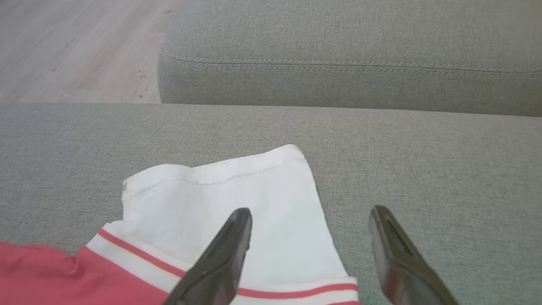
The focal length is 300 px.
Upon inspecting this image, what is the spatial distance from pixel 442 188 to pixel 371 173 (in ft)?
0.162

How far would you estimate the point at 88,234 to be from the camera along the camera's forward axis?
0.675ft

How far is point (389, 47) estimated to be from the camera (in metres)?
0.357

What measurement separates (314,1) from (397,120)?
242 millimetres

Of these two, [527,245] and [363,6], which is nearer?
[527,245]

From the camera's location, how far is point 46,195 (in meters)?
0.239

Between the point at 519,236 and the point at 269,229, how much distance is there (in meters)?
0.156

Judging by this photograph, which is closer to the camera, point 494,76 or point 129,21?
point 494,76

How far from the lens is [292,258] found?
6.50 inches

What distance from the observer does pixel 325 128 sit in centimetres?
24.8

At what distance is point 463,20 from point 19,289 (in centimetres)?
48.8

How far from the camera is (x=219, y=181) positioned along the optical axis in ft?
0.708

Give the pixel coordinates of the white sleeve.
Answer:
(221, 210)

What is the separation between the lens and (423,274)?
7.1cm

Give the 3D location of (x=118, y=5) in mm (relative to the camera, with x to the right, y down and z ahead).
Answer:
(-623, -600, 1366)

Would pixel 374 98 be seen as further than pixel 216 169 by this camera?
Yes

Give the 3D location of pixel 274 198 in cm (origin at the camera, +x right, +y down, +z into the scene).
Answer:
(0.2, 3.1, 19.8)

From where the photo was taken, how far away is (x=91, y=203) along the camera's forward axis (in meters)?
0.225
